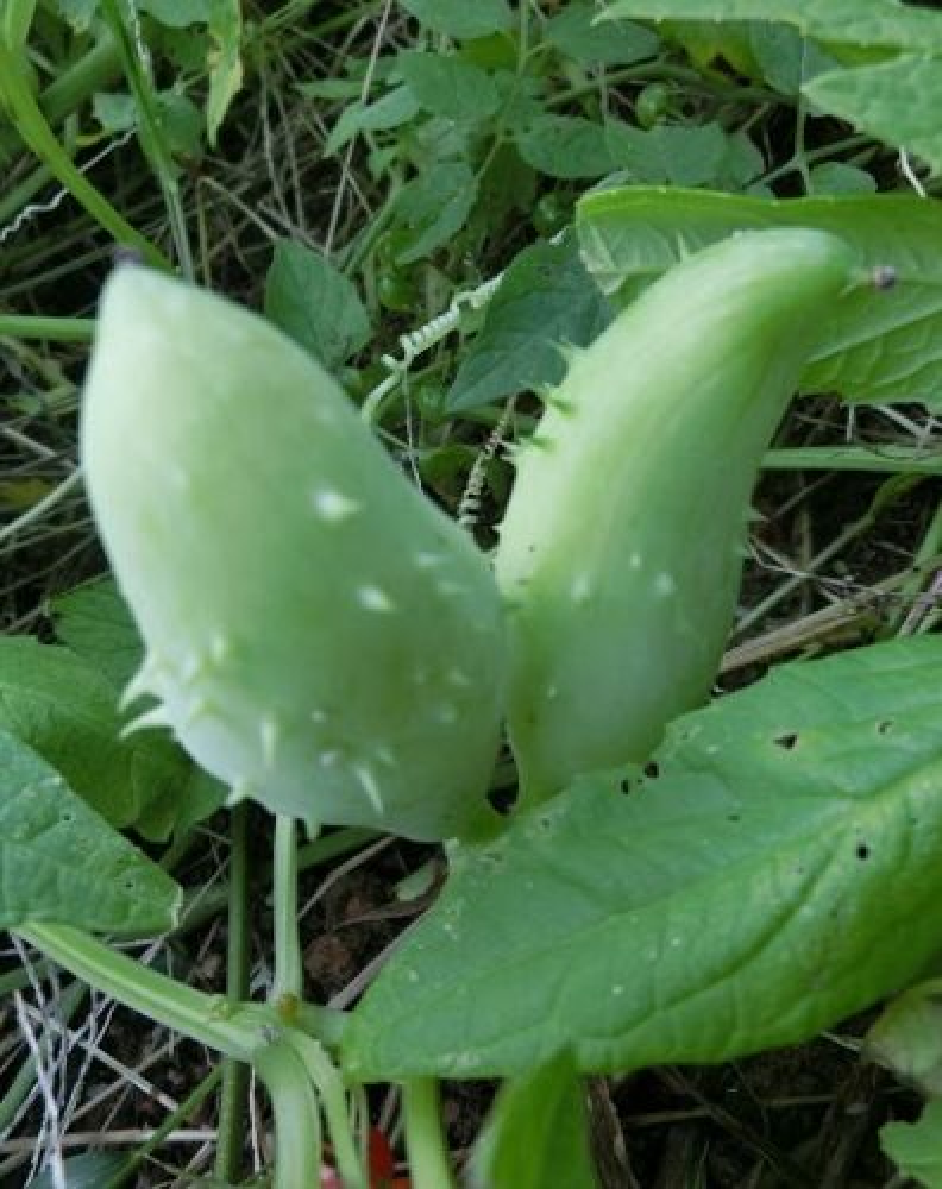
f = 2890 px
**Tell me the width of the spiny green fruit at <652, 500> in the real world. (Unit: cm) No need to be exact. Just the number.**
2

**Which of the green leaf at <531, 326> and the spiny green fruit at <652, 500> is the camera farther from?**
green leaf

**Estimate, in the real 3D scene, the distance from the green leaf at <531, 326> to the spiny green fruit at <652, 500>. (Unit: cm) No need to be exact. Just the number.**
9

